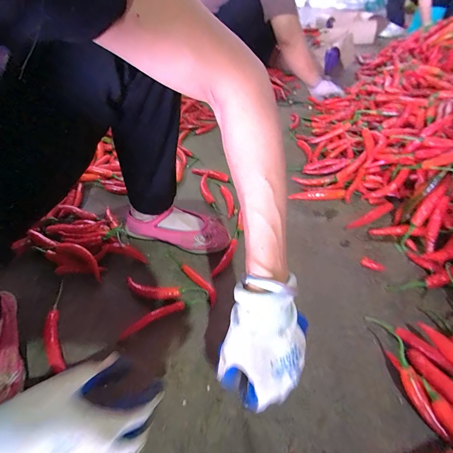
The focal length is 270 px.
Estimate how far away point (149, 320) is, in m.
0.438
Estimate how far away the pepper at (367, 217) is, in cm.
60.0
